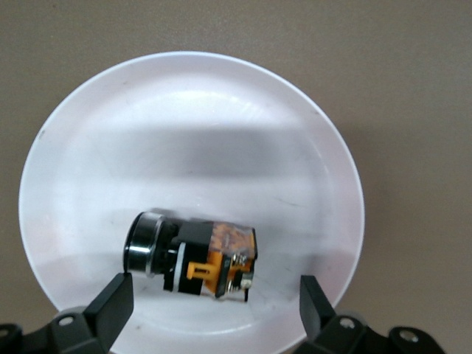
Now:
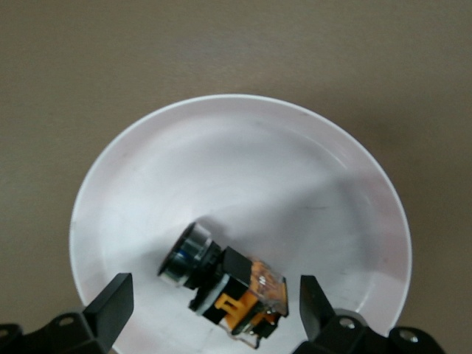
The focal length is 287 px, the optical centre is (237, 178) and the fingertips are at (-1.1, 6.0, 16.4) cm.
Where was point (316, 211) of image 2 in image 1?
[287, 205]
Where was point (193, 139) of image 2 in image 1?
[199, 97]
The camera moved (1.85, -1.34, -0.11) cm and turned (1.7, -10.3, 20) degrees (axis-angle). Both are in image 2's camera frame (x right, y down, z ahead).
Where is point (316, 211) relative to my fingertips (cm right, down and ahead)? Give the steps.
Same point in image 1: (287, 205)
Lens distortion: small
With the camera's turn undone = (287, 205) rotated by (-1.7, 10.3, -20) degrees = (350, 186)
Parallax in x = 350 − 316 = 34 px
Pixels from centre = 350 − 237 = 113 px
Depth = (focal length × move right − pixels from centre × move ahead) / parallax = (287 × 1.85 − 113 × (-0.11)) / 34 = (530.95 − (-12.43)) / 34 = 543.38 / 34 = 16.0 cm
Right of the camera = (x − centre x) × depth / focal length = (316 − 237) × 16.0 / 287 = 4.4 cm
Down from the camera = (y − centre y) × depth / focal length = (211 − 178) × 16.0 / 287 = 1.8 cm
From the fingertips = (right, down, depth) − fingertips = (4.4, 1.8, 16.0) − (-1.1, 6.0, 16.4) = (5.5, -4.2, -0.4) cm
Between the fingers? no
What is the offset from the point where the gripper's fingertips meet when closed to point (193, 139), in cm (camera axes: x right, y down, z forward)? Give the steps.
Same point in image 1: (199, 97)
Lens distortion: small
With the camera's turn undone = (199, 97) rotated by (-1.7, 10.3, -20) degrees = (227, 116)
Parallax in x = 227 − 193 = 34 px
Pixels from centre = 227 − 237 = -10 px
Depth = (focal length × move right − pixels from centre × move ahead) / parallax = (287 × 1.85 − (-10) × (-0.11)) / 34 = (530.95 − 1.1) / 34 = 529.85 / 34 = 15.6 cm
Right of the camera = (x − centre x) × depth / focal length = (193 − 237) × 15.6 / 287 = -2.4 cm
Down from the camera = (y − centre y) × depth / focal length = (139 − 178) × 15.6 / 287 = -2.1 cm
From the fingertips = (right, down, depth) − fingertips = (-2.4, -2.1, 15.6) − (-1.1, 6.0, 16.4) = (-1.3, -8.1, -0.8) cm
Between the fingers? no
